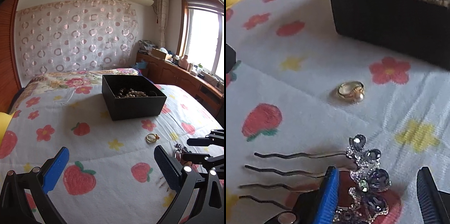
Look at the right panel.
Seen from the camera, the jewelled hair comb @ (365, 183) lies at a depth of 11.5 centimetres.
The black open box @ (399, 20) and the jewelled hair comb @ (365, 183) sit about 13.0 centimetres from each other.
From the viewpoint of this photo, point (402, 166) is 13.5 centimetres away.
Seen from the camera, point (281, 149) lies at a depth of 16.0 centimetres.
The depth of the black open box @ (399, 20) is 17.6 centimetres.
